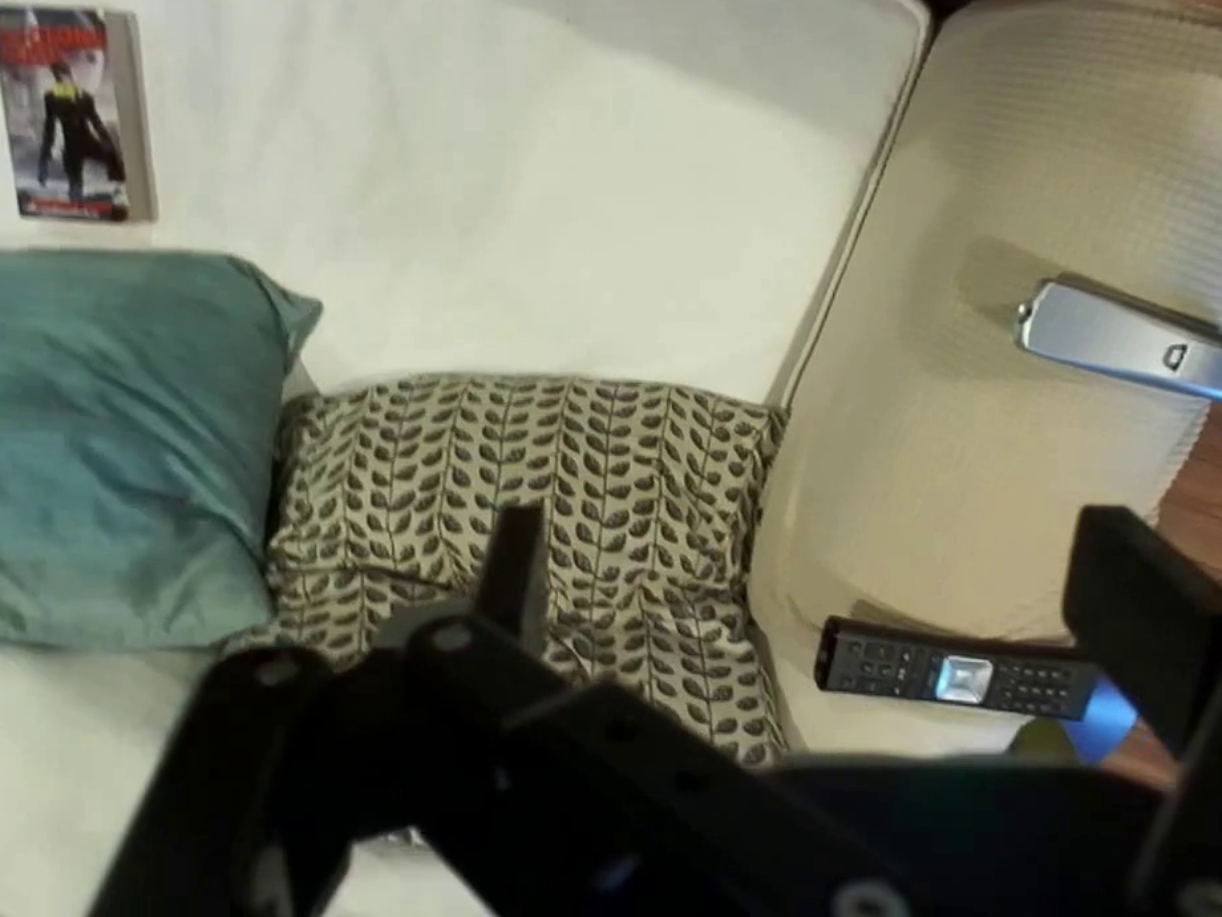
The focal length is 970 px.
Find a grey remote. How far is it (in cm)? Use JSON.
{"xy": [1140, 343], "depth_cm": 58.4}
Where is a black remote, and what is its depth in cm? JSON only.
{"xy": [958, 671], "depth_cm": 65.1}
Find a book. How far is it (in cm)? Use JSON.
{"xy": [65, 113], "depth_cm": 82.1}
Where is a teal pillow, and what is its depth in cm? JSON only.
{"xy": [53, 452], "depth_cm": 72.7}
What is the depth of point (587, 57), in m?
0.77
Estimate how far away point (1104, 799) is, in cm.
9.2
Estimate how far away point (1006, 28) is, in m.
0.67
